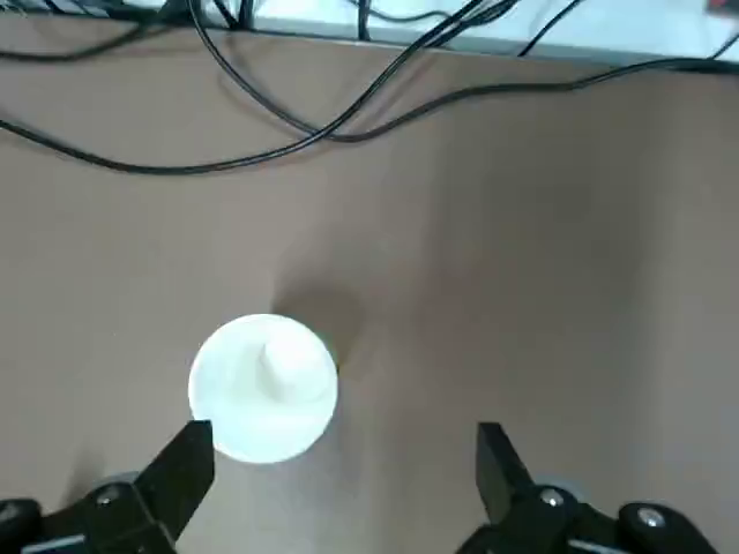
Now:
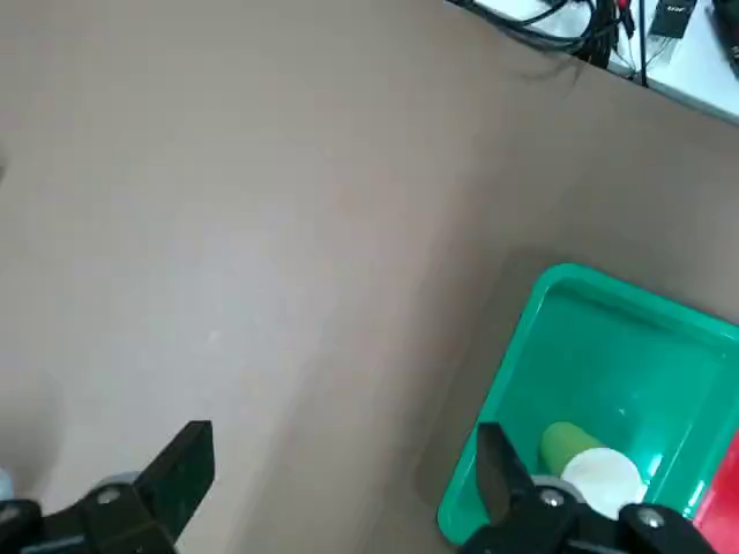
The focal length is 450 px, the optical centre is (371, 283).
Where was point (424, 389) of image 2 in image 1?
out of view
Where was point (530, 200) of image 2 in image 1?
out of view
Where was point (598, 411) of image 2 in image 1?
out of view
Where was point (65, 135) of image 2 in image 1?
[177, 407]
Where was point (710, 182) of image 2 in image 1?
out of view
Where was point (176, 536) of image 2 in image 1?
on the gripper
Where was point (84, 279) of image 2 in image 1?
out of view
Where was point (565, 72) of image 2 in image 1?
out of view
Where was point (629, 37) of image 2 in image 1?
out of view
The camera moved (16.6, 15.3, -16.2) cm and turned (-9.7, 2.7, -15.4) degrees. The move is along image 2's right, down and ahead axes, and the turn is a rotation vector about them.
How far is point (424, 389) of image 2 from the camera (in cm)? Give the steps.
In image 1: out of view, so can't triangulate
Estimated depth ≈ 50.5 cm
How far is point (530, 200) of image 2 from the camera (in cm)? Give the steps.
In image 1: out of view, so can't triangulate
Estimated depth ≈ 48.2 cm
